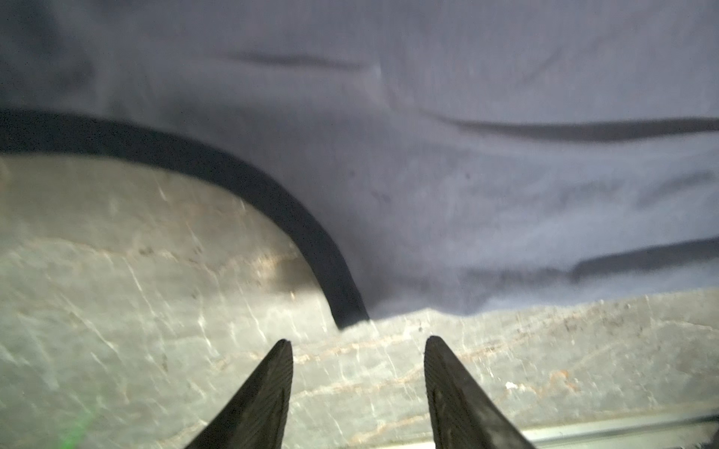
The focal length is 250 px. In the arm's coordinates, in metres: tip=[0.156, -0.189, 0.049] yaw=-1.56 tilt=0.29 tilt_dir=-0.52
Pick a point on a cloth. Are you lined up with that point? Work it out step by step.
Cloth: pixel (490, 144)
Going straight down, the gripper lands at: (344, 300)
Error right in the image ≈ 0.070 m
Error up in the image ≈ 0.076 m
Image right, in the arm's axes = (cos(yaw), sin(yaw)) = (cos(-1.56), sin(-1.56)) = (0.011, -1.000)
Image up, in the arm's axes = (-sin(yaw), cos(yaw)) = (1.000, 0.011)
Move = error right × image right + error up × image up = 0.070 × (0.011, -1.000) + 0.076 × (1.000, 0.011) = (0.077, -0.069) m
Goal = tip + move = (0.156, -0.189) + (0.077, -0.069) = (0.233, -0.258) m
Distance to move = √(0.077² + (-0.069)²) = 0.103 m
Lined up (within 0.02 m)? 0.103 ≥ 0.02, so no
